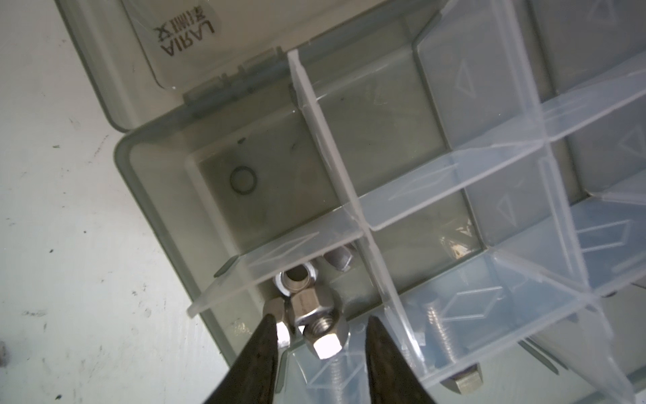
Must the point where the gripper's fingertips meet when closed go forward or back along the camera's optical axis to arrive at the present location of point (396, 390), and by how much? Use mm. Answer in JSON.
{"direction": "back", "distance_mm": 35}

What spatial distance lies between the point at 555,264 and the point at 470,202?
0.049 m

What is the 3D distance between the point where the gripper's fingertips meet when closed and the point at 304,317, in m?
0.027

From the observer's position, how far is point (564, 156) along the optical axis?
141mm

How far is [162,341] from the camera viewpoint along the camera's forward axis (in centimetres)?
14.2

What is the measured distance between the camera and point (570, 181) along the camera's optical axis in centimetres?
14.3

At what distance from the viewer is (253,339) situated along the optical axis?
0.079m

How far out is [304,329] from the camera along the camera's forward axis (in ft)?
0.409

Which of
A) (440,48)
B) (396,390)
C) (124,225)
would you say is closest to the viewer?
(396,390)

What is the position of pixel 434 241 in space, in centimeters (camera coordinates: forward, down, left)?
(14.3, 2.4, -7.1)

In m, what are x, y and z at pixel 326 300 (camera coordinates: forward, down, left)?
(0.126, 0.052, -0.002)

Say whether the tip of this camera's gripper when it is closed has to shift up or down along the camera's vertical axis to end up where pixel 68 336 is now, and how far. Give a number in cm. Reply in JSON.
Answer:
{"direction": "down", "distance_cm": 2.7}

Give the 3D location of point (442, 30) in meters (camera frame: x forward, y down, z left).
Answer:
(0.105, -0.074, -0.056)

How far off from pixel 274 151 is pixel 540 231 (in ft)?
0.439

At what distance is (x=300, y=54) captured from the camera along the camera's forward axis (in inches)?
3.33

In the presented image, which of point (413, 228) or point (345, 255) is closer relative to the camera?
point (345, 255)

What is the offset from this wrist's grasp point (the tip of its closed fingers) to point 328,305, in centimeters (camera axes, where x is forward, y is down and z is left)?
(2.8, 0.3, -0.3)

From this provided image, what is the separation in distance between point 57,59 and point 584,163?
0.309m

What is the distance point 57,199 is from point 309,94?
16.1 cm

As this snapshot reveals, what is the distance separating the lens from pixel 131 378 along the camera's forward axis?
0.469 ft

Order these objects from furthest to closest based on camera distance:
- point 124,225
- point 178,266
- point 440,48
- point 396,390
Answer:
point 124,225
point 440,48
point 178,266
point 396,390

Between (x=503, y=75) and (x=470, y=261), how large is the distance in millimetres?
100

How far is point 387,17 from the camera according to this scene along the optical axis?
0.297 feet

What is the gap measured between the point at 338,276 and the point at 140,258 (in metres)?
0.121

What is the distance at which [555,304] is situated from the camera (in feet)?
0.307

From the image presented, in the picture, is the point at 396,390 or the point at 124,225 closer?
the point at 396,390

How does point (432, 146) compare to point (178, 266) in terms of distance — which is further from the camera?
point (432, 146)
